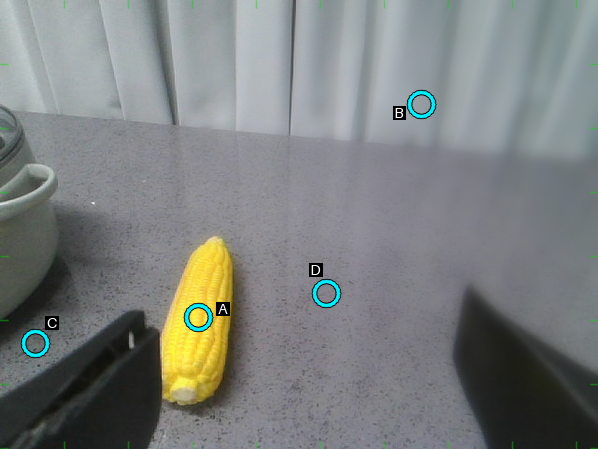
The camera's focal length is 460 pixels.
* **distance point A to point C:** 14.6 centimetres
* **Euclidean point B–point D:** 40.5 centimetres
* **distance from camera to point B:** 71.9 centimetres
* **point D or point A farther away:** point D
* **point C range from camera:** 37.7 centimetres
